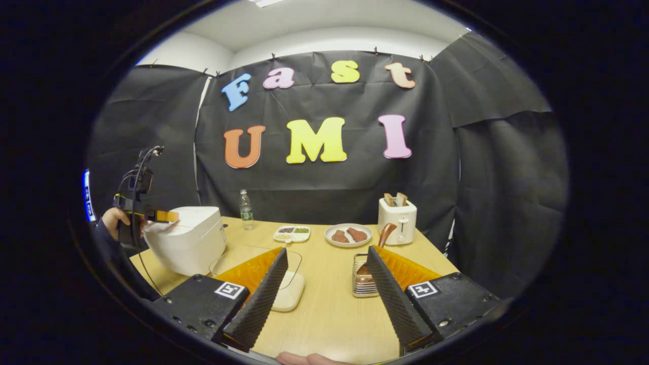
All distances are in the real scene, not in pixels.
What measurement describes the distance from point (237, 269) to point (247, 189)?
949 mm

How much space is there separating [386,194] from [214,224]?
26.15 inches

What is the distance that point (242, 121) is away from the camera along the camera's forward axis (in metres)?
0.916

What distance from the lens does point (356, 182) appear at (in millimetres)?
871

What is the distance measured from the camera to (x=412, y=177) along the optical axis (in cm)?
83.0

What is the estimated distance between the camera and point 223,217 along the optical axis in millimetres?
913

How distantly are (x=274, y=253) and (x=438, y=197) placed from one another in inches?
39.71

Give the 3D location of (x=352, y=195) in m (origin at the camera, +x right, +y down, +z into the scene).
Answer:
(0.156, 0.063, 0.884)

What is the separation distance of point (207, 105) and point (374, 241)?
1503 mm

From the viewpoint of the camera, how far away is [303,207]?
924mm

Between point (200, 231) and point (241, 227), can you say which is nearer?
point (200, 231)

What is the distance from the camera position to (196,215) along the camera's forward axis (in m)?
0.406

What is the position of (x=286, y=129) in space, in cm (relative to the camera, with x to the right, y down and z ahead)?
(-22.9, -38.6, 91.4)

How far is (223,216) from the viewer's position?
0.980 metres

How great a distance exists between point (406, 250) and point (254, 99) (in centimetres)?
128.1

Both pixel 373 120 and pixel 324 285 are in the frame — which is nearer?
pixel 324 285

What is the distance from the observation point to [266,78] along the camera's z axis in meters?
0.866

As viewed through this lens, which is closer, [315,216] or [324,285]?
[324,285]

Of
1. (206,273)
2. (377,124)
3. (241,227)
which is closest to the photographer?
(206,273)

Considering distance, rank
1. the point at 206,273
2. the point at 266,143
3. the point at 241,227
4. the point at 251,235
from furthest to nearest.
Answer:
the point at 266,143, the point at 241,227, the point at 251,235, the point at 206,273

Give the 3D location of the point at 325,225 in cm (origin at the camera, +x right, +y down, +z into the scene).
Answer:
(0.7, 23.1, 79.4)

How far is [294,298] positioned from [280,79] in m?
1.292

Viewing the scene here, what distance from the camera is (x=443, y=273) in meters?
0.298
